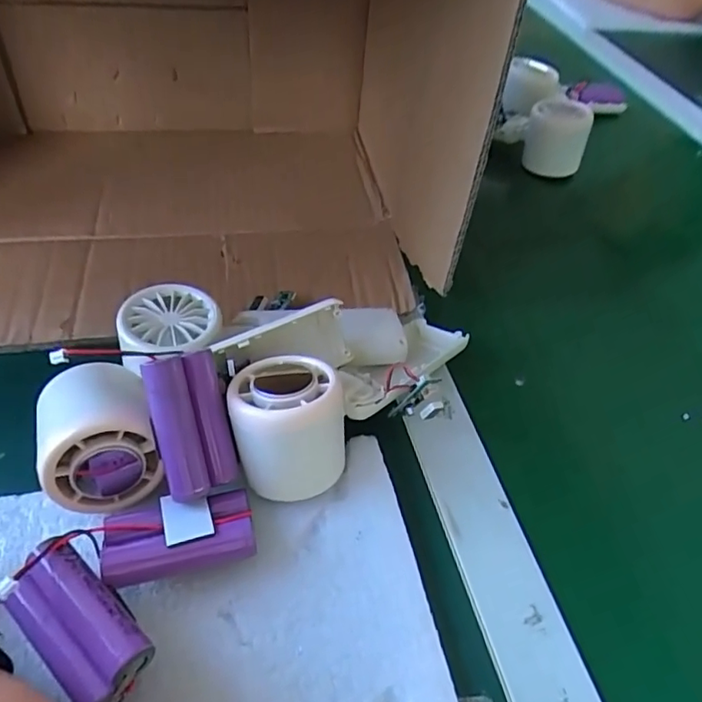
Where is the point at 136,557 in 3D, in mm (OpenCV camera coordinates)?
(-94, 91, 245)

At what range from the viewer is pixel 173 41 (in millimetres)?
533

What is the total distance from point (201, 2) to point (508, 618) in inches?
19.60

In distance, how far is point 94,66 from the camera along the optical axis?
541 millimetres

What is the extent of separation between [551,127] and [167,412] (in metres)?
0.448

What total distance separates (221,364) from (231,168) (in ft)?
1.100

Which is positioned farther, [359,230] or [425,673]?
[359,230]

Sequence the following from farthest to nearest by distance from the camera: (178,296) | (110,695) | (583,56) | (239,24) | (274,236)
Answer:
(583,56) > (239,24) > (274,236) > (178,296) > (110,695)

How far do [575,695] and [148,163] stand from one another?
1.776ft

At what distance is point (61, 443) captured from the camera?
0.803 ft

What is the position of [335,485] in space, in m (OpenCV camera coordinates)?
(-0.008, 0.069, 0.289)

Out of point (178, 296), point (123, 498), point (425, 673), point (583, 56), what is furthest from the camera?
point (583, 56)

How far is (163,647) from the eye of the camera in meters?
0.242

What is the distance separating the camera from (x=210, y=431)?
0.950ft

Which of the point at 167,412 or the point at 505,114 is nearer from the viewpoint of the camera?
the point at 167,412

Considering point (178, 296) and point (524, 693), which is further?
point (178, 296)

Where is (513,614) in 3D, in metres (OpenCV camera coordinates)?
(0.079, 0.128, 0.271)

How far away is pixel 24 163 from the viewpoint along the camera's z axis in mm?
523

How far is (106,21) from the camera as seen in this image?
1.585ft

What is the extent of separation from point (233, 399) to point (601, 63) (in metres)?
0.581

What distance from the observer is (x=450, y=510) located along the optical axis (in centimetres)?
30.2

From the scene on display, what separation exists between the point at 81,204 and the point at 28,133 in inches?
3.44

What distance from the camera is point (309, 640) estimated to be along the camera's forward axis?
0.808 ft
